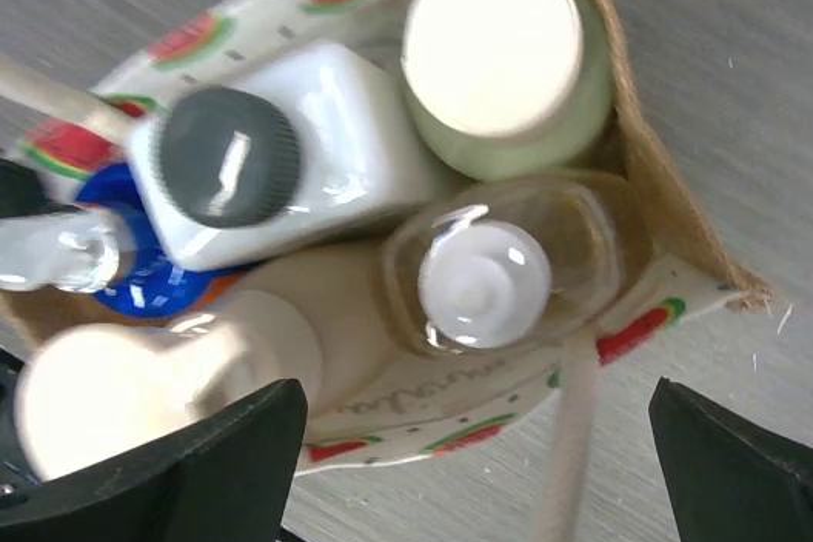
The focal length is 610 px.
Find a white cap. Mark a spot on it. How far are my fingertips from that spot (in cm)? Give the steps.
Where the fingertips would meet: at (475, 393), depth ~ 14.9 cm
White cap: at (485, 284), depth ~ 13.6 cm
Ahead = object depth - fingertip depth = 13.6 - 14.9 = -1.3 cm
Right of the fingertips ~ 0.2 cm
Down from the fingertips ~ -2.6 cm
Straight-line distance = sqrt(ahead**2 + right**2 + down**2) = sqrt((-1.3)**2 + 0.2**2 + (-2.6)**2) = 2.9 cm
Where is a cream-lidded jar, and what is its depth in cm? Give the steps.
Pixel: (493, 37)
Edge pixels: (405, 82), (606, 35)
Apparent size = sqrt((606 - 405)**2 + (82 - 35)**2) = 206 px
Actual size ~ 5.4 cm
Distance = focal length * actual size / apparent size = 610 * 5.4 / 206 = 16.0 cm
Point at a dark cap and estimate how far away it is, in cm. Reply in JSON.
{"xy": [231, 157], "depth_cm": 14.9}
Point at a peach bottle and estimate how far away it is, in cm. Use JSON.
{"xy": [139, 391], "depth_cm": 13.1}
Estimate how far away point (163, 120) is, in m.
0.15
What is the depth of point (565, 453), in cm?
15.2
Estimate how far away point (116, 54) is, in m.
0.34
